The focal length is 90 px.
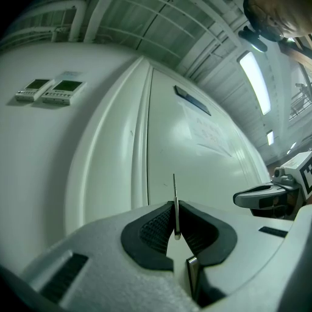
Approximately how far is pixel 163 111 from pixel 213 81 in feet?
4.150

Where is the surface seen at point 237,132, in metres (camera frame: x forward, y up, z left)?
(0.753, 0.263, -0.876)

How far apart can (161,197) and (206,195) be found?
0.425 ft

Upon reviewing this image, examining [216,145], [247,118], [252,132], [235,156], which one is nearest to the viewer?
[216,145]

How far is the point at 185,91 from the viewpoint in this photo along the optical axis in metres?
0.477

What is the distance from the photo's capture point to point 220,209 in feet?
0.652

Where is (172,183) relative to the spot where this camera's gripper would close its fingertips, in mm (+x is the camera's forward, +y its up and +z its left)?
(73, -4, -4)

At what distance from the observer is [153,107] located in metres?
0.271

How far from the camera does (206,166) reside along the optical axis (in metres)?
0.253

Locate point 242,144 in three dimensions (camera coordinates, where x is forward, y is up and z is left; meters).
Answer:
(0.638, 0.109, -0.804)

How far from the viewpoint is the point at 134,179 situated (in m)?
0.149

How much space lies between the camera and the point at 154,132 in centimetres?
22.3

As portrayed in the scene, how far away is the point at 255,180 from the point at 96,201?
92.3cm

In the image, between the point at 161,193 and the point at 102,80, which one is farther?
the point at 102,80

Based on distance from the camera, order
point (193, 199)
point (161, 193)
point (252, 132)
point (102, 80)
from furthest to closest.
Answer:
point (252, 132)
point (102, 80)
point (193, 199)
point (161, 193)

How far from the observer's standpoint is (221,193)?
0.230m

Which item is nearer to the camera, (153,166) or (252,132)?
(153,166)

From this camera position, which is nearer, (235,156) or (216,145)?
(216,145)

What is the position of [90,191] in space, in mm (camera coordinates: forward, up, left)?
(100, -42, 81)

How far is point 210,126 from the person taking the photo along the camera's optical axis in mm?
415

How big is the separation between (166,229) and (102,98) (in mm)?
245

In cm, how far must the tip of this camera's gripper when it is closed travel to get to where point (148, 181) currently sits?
7.0

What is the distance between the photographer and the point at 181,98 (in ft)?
1.336

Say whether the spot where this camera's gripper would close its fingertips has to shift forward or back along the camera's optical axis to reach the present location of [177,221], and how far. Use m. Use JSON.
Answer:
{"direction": "back", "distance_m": 0.021}

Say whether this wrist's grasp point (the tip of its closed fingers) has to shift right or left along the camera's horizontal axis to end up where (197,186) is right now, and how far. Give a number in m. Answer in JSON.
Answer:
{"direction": "right", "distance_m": 0.072}

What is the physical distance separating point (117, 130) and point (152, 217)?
143 millimetres

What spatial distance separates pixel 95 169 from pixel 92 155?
0.064 ft
